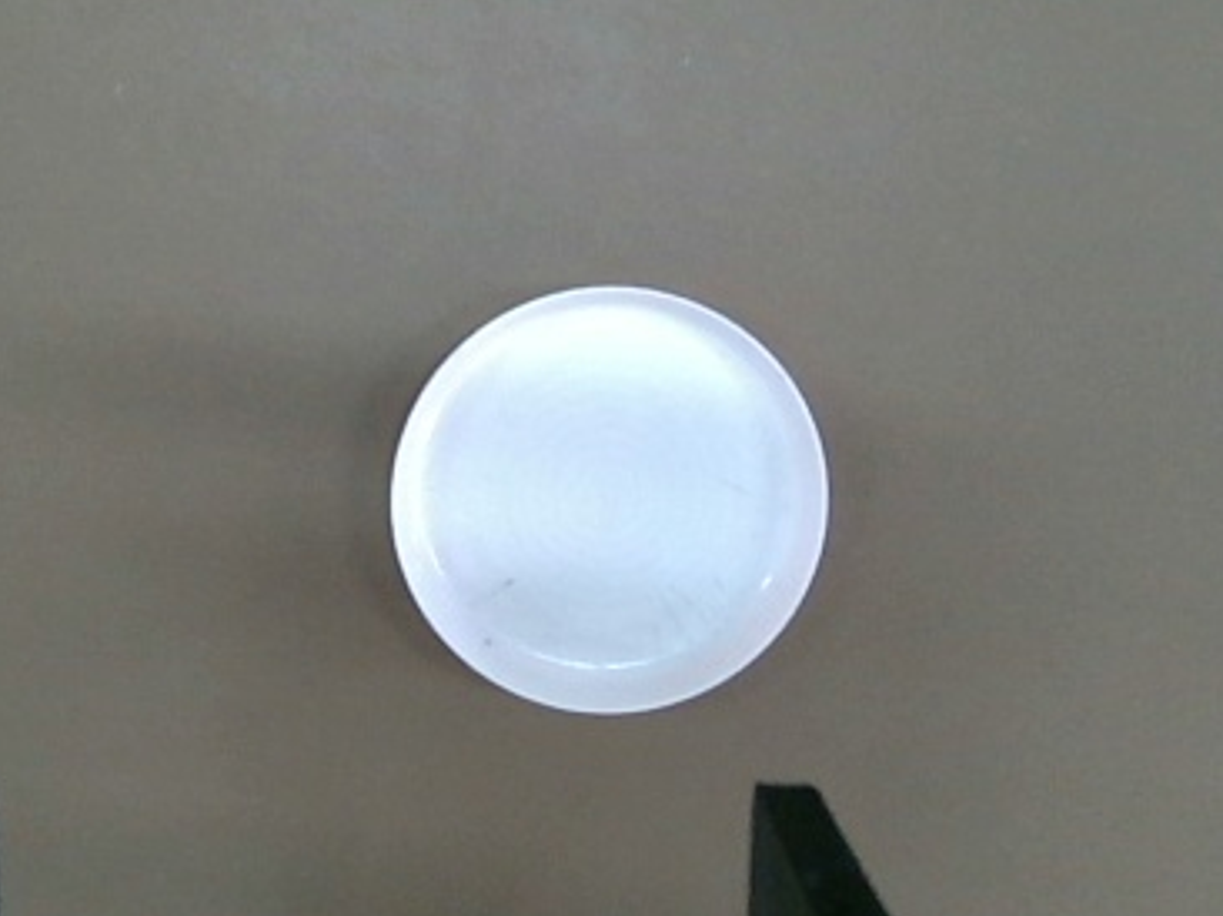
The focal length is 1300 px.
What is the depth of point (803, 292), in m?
0.557
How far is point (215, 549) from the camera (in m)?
0.574
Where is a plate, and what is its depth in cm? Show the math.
Position in the image: (613, 496)
Edge pixels: (392, 501), (827, 501)
Size in pixels = 827 - 392 = 435 px
Physical size: about 18.5 cm
Distance from the camera = focal length * physical size / size in pixels = 1300 * 18.5 / 435 = 55.3 cm
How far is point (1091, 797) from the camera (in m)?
0.578
